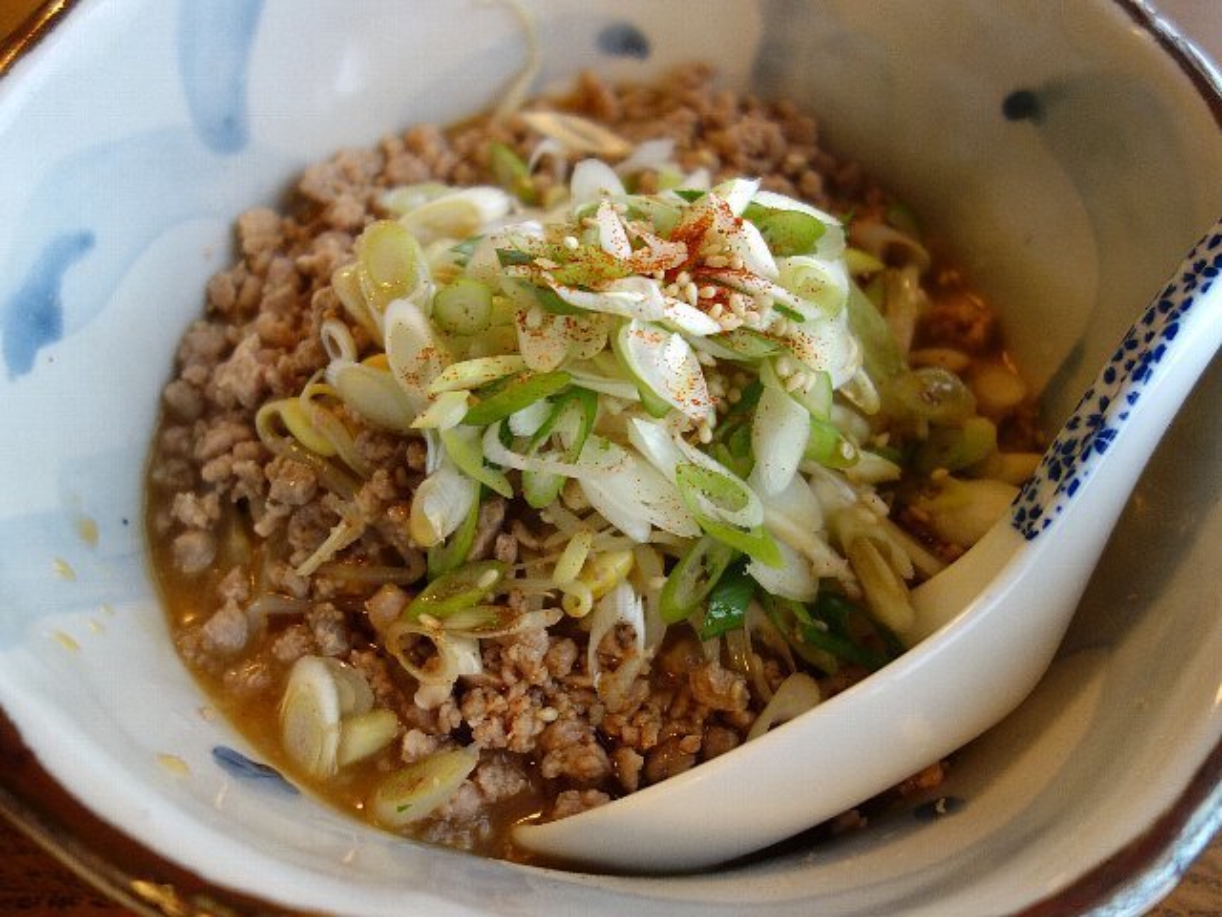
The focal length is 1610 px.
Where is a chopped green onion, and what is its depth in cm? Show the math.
Location: (585, 423)
Opposite edges: (531, 505), (587, 388)
Span in pixels = sqrt((587 - 531)**2 + (505 - 388)**2) = 130 px
True span ~ 1.8 cm
Distance = focal length * true span / span in pixels = 1610 * 1.8 / 130 = 22.3 cm
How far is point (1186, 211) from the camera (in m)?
0.232
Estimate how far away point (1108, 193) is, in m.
0.247
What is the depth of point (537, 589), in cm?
22.8
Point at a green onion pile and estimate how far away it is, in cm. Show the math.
Location: (642, 426)
Opposite edges: (270, 404), (1009, 490)
Span in pixels = sqrt((1009 - 270)**2 + (490 - 404)**2) = 744 px
True span ~ 10.6 cm
Distance = focal length * true span / span in pixels = 1610 * 10.6 / 744 = 22.9 cm
